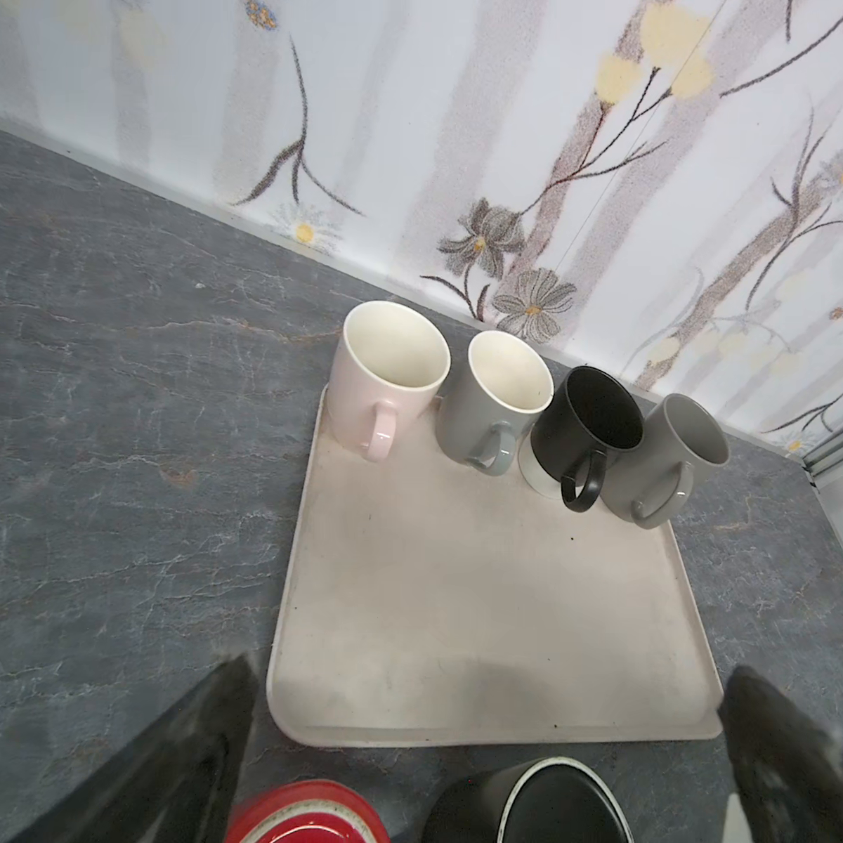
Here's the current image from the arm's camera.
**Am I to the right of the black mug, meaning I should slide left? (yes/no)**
No

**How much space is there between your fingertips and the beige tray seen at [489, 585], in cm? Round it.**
29

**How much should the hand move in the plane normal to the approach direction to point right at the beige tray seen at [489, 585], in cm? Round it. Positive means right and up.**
(1, -19)

